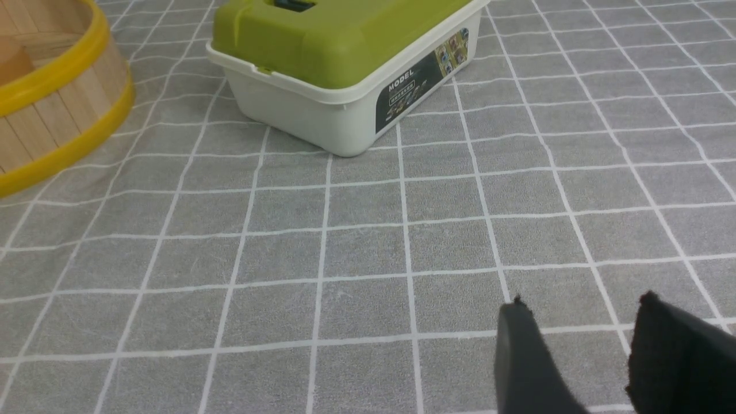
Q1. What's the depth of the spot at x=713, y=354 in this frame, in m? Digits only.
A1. 0.087

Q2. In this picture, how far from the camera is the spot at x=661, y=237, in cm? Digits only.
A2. 27.7

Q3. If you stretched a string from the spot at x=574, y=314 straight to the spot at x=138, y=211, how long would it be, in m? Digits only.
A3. 0.272

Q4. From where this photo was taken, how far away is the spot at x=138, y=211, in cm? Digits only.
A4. 34.4

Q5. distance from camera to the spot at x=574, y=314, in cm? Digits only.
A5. 24.8

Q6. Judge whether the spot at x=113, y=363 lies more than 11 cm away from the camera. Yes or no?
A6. yes

